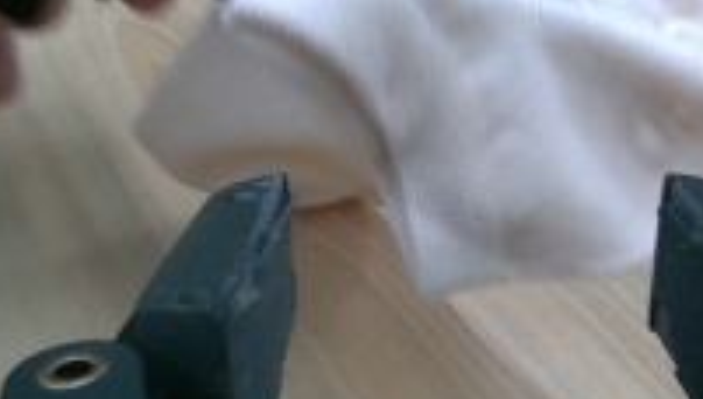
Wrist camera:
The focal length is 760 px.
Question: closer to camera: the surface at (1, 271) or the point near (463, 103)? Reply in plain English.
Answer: It's the point near (463, 103).

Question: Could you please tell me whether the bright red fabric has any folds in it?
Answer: The fabric is actually whitish rather than bright red, and it does have soft folds.

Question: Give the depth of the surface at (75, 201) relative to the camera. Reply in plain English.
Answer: Estimated at 24.2 centimeters.

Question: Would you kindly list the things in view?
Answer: Pale fabric, wood-grain surface, dark gripper jaws

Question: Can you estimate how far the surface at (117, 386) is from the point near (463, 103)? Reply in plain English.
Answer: roughly 9.2 centimeters

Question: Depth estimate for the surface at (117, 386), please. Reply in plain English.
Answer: Roughly 6.5 centimeters from the viewpoint.

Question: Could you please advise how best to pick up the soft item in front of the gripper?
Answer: Pinch a fold gently and lift slowly

